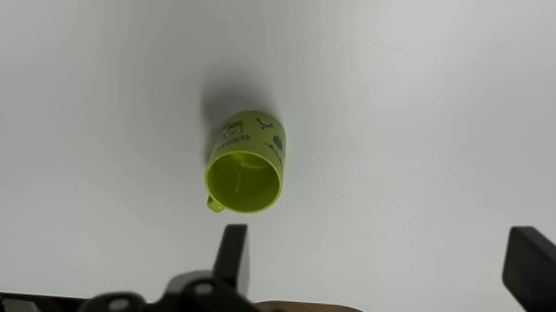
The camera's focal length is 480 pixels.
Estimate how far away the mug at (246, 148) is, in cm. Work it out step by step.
True size ~ 11.8 cm
Edges: (240, 212), (250, 111)
Size in pixels = sqrt((250 - 240)**2 + (212 - 111)**2) = 101 px
Depth = focal length * true size / size in pixels = 480 * 11.8 / 101 = 56.1 cm
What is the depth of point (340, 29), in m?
0.50
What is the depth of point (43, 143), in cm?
60.9
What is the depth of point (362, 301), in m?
0.77
